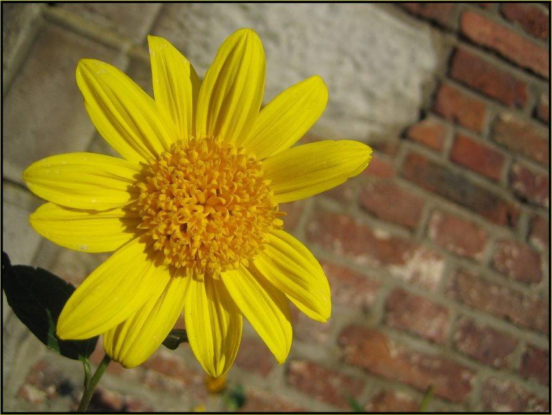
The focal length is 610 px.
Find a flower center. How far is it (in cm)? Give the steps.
Pixel: (207, 206)
Endpoints: (156, 160), (258, 251)
Size in pixels = sqrt((258 - 156)^2 + (251 - 160)^2) = 137 px
Physical size ≈ 3.4 cm
Distance from the camera = focal length * physical size / size in pixels = 610 * 3.4 / 137 = 15.1 cm
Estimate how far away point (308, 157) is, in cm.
15.5
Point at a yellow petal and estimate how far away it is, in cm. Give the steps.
Pixel: (84, 180)
Endpoints: (22, 176), (134, 183)
Size in pixels = sqrt((134 - 22)^2 + (183 - 176)^2) = 112 px
Physical size ≈ 2.7 cm
Distance from the camera = focal length * physical size / size in pixels = 610 * 2.7 / 112 = 14.7 cm
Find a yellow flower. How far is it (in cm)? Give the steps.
Pixel: (191, 205)
Endpoints: (142, 361), (246, 29)
Size in pixels = sqrt((246 - 142)^2 + (361 - 29)^2) = 348 px
Physical size ≈ 8.7 cm
Distance from the camera = focal length * physical size / size in pixels = 610 * 8.7 / 348 = 15.2 cm
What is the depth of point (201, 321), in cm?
15.3
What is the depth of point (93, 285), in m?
0.14
